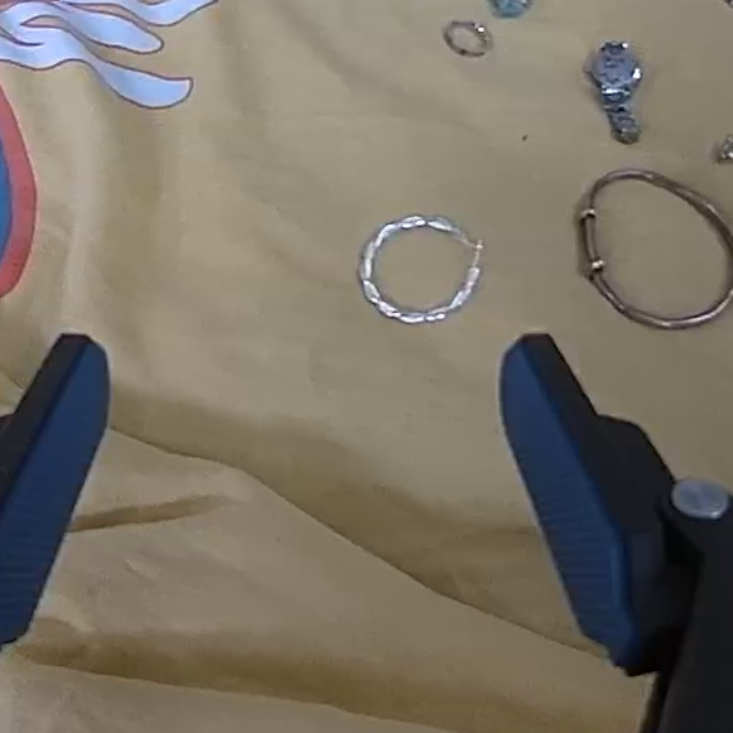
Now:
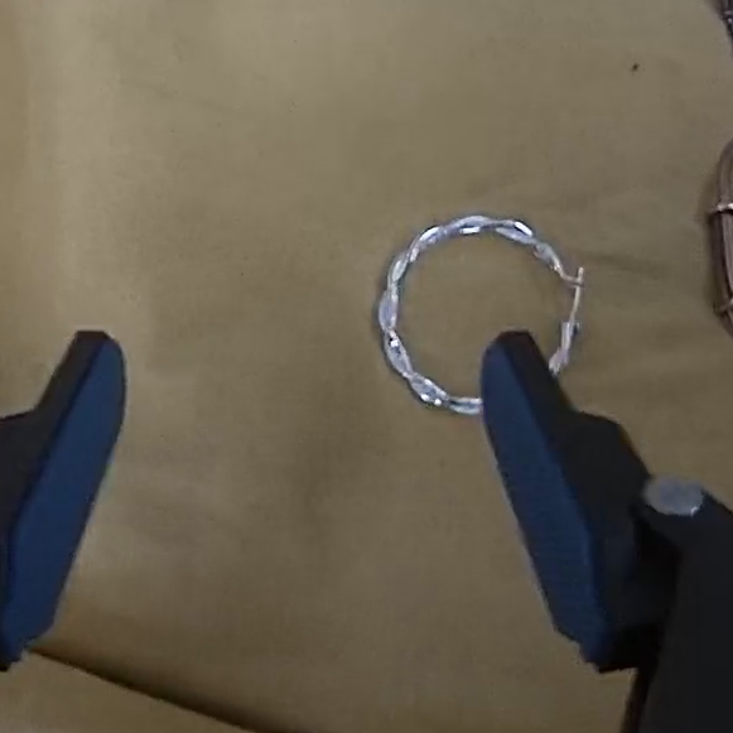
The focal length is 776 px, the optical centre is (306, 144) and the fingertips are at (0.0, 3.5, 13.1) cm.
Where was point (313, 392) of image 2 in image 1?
[320, 308]
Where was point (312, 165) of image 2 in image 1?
[324, 196]
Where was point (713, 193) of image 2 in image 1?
[583, 207]
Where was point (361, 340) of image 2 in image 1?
[350, 284]
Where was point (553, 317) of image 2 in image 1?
[463, 267]
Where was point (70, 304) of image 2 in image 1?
[185, 265]
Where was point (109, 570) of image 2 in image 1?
[203, 392]
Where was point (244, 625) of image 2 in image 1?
[283, 426]
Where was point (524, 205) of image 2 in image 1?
[450, 212]
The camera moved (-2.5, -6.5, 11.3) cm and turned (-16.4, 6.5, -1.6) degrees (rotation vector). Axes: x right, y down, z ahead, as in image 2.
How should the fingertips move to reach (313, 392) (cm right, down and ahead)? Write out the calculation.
Same point in image 1: (320, 308)
Lens distortion: small
With the camera's turn undone = (320, 308) rotated by (16.4, -6.5, 1.6) degrees = (230, 82)
Parallax in y = 82 - 392 = -310 px
Pixels from centre = 82 - 144 = -62 px
Depth = (focal length * move down - pixels from centre * move ahead) / parallax = (776 * (-6.5) - (-62) * 11.3) / (-310) = (-5044 - (-700.6)) / (-310) = -4343.4 / (-310) = 14.0 cm
Right of the camera: about 0.1 cm
Down from the camera: about 4.7 cm
Offset = (right, down, depth) - fingertips = (0.1, 4.7, 14.0) - (0.0, 3.5, 13.1) = (0.1, 1.2, 0.9) cm
Between the fingers? maybe
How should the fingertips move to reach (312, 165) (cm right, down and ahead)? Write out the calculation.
Same point in image 1: (324, 196)
Lens distortion: small
With the camera's turn undone = (324, 196) rotated by (16.4, -6.5, 1.6) degrees = (236, -30)
Parallax in y = -30 - 165 = -195 px
Pixels from centre = -30 - 144 = -174 px
Depth = (focal length * move down - pixels from centre * move ahead) / parallax = (776 * (-6.5) - (-174) * 11.3) / (-195) = (-5044 - (-1966.2)) / (-195) = -3077.8 / (-195) = 15.8 cm
Right of the camera = (x - centre x) * depth / focal length = (312 - 306) * 15.8 / 776 = 0.1 cm
Down from the camera = (y - centre y) * depth / focal length = (165 - 144) * 15.8 / 776 = 0.4 cm
Offset = (right, down, depth) - fingertips = (0.1, 0.4, 15.8) - (0.0, 3.5, 13.1) = (0.1, -3.1, 2.7) cm
Between the fingers? no
